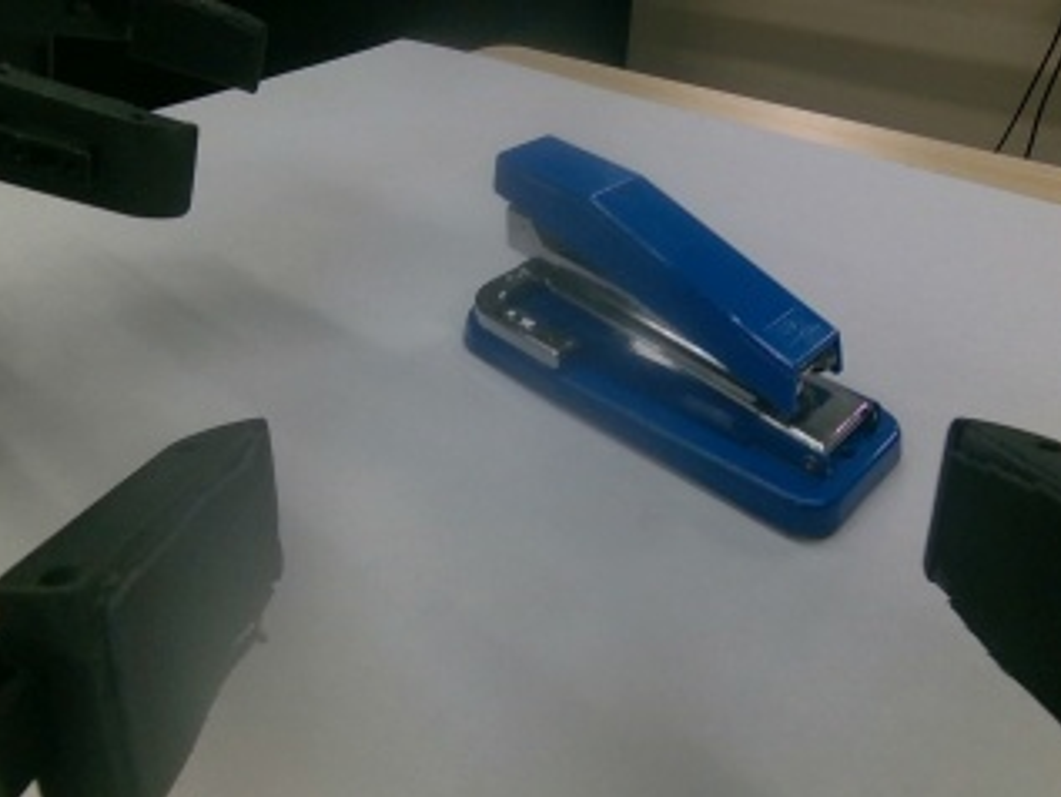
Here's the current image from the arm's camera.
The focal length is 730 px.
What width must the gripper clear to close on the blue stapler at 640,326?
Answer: Approximately 2.3 in.
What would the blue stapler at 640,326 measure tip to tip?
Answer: Approximately 5.1 in.
